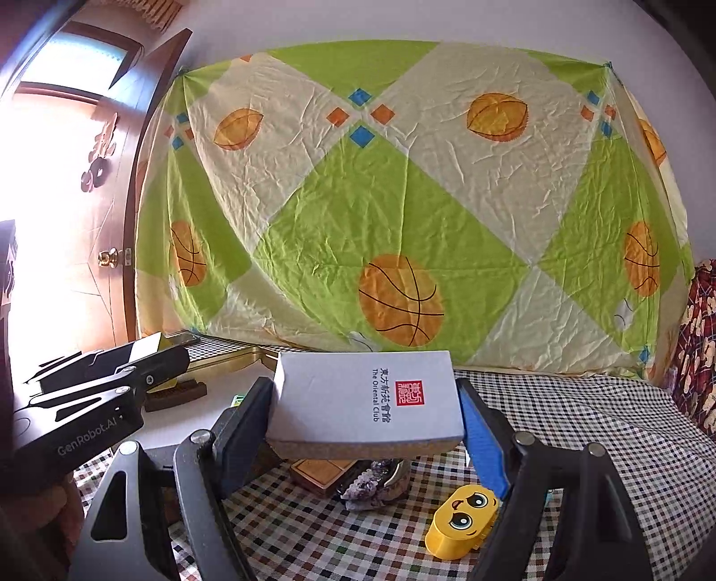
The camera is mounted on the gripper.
pixel (358, 226) depth (from camera) (inches) = 18.5
pixel (246, 431) camera range (inches) = 3.1
range pixel (334, 153) to pixel (413, 436) (inches) = 19.9
camera range to pixel (332, 406) (inches) = 3.9
pixel (248, 505) / pixel (332, 406) distance (inches) = 6.5
